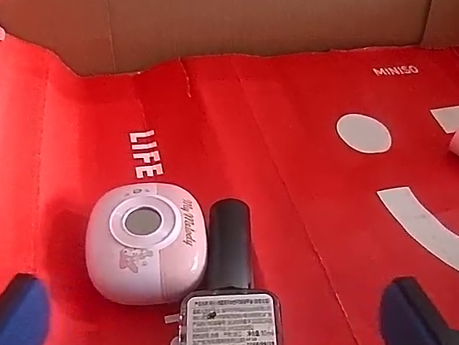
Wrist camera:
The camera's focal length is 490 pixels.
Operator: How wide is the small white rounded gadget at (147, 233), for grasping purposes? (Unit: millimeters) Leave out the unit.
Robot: 45
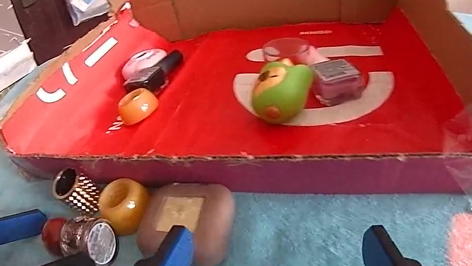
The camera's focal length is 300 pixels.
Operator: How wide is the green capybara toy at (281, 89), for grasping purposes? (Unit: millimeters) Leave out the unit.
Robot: 35
